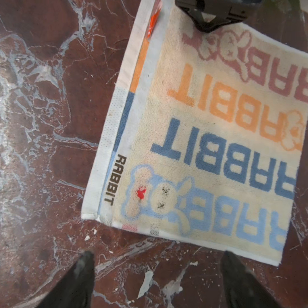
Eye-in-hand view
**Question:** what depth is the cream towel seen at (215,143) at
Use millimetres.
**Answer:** About 235 mm

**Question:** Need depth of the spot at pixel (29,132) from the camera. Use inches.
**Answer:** About 7 in

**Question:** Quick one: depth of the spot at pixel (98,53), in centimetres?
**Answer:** About 20 cm

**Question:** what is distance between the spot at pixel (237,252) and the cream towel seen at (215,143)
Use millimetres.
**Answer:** About 131 mm

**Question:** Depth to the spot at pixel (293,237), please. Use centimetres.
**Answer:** About 28 cm

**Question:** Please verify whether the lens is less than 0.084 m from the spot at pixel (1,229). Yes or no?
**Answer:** No

